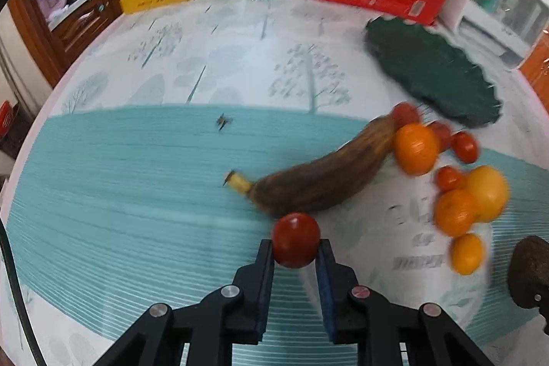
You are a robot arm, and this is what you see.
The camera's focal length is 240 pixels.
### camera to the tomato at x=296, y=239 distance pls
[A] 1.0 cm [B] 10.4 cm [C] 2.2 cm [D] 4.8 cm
[B] 10.4 cm

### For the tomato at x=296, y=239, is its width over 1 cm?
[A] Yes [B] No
[A] Yes

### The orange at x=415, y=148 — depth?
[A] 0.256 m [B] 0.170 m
[B] 0.170 m

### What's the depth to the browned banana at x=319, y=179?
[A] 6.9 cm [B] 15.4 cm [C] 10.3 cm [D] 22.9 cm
[B] 15.4 cm

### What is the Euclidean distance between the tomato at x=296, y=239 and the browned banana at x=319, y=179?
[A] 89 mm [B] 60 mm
[B] 60 mm

